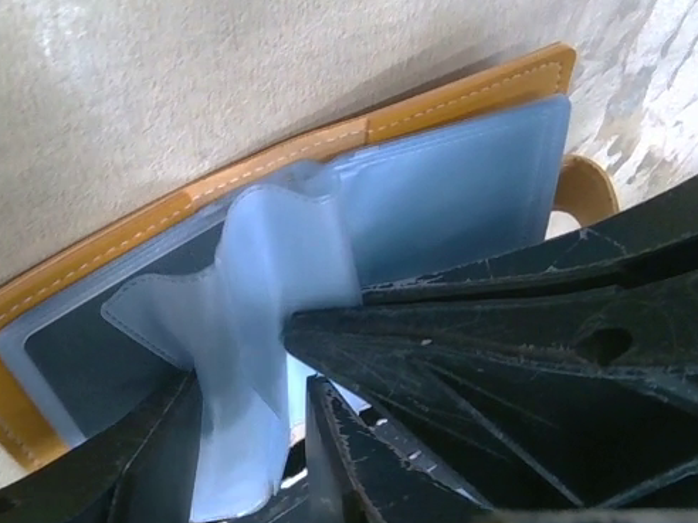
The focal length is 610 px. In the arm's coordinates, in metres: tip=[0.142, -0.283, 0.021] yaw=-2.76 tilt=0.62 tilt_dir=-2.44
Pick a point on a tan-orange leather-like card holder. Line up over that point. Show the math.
Tan-orange leather-like card holder: pixel (531, 78)
Spot straight below the gripper: (236, 369)
Gap right in the picture ~ 0.082 m
Gap up in the picture ~ 0.061 m
Picture right, in the arm's axes = (cos(yaw), sin(yaw)) = (cos(-2.76), sin(-2.76)) = (-0.928, -0.372)
Picture up, in the arm's axes = (-sin(yaw), cos(yaw)) = (0.372, -0.928)
Move = gap right * picture right + gap up * picture up = 0.082 * (-0.928, -0.372) + 0.061 * (0.372, -0.928) = (-0.053, -0.087) m
Target = tip + move = (0.142, -0.283) + (-0.053, -0.087) = (0.089, -0.370) m
Length of the move = sqrt((-0.053)**2 + (-0.087)**2) = 0.102 m
Lined up to begin with (within 0.02 m)? 0.102 >= 0.02, so no
